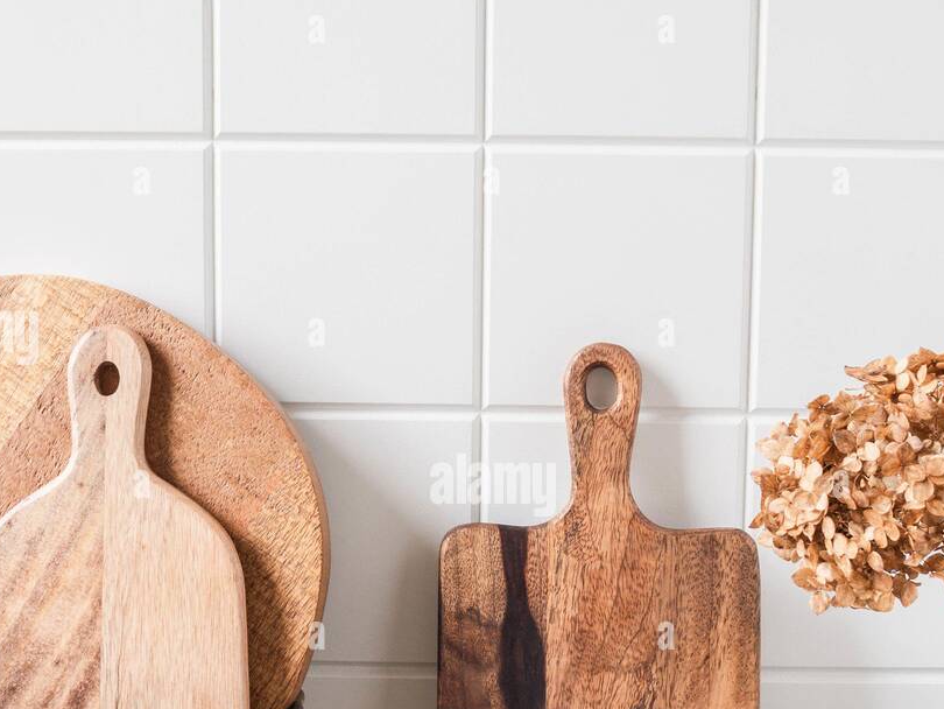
- depth of point (152, 272): 101.8 cm
- estimated 3D distance, point (569, 50) to the cutting board handle seen at (601, 427): 21.6 cm
- the cutting board handle seen at (601, 427) depth value: 99.6 cm
- depth to point (569, 50): 100.7 cm
- estimated depth of point (659, 36): 100.8 cm
- point (696, 577) distance from viewpoint: 98.8 cm
